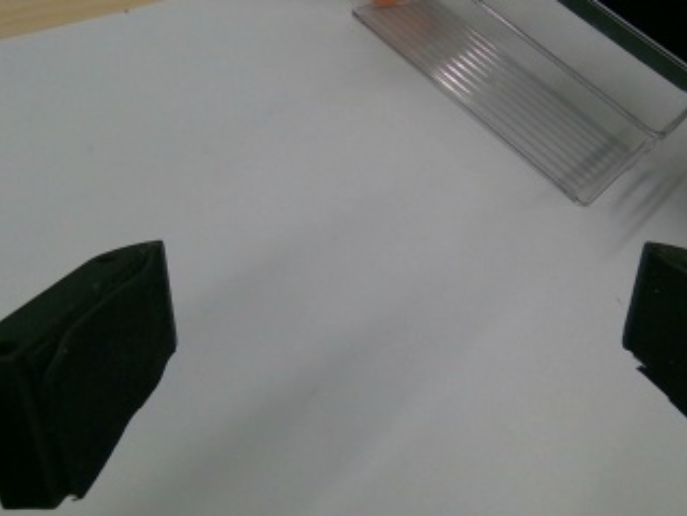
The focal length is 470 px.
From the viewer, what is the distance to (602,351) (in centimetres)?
26.6

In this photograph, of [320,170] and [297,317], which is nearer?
[297,317]

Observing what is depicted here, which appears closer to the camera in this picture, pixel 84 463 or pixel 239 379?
pixel 84 463

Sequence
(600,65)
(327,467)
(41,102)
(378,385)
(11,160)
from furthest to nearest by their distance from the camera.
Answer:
1. (600,65)
2. (41,102)
3. (11,160)
4. (378,385)
5. (327,467)

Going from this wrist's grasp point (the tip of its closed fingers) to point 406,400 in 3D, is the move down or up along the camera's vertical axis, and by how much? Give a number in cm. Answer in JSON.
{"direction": "down", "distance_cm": 6.9}

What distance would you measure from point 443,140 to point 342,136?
2.95 inches

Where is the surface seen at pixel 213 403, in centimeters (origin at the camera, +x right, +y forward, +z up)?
(-5.9, 21.6, -6.6)

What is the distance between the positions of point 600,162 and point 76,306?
382mm

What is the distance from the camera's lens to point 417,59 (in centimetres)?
37.8

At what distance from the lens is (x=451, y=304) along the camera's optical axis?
265 mm

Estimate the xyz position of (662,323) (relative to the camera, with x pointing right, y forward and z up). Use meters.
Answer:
(0.056, 0.078, -0.011)

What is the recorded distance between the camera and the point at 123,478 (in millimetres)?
195

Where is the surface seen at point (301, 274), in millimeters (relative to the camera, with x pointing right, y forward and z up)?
(-23, 258, -9)

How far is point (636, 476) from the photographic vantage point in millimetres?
231

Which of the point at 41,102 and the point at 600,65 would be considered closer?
the point at 41,102

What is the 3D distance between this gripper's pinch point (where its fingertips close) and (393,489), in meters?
0.142

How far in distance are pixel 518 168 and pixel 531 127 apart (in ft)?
0.163

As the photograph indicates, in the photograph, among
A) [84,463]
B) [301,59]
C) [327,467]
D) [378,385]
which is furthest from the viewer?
[301,59]

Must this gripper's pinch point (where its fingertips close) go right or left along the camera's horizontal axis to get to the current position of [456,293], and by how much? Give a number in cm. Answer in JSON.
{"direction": "right", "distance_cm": 5.0}

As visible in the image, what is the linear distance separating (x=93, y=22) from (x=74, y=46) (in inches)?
1.15

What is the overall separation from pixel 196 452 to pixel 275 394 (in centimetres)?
4.1

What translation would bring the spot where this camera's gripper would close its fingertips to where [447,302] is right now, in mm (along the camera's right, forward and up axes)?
(44, 154, -23)

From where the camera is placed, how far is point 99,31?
329 mm

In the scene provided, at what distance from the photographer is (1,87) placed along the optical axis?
0.945 feet

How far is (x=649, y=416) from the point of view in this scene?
0.249 metres

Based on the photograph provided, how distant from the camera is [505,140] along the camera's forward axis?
34.7 centimetres

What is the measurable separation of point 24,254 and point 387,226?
0.191 metres
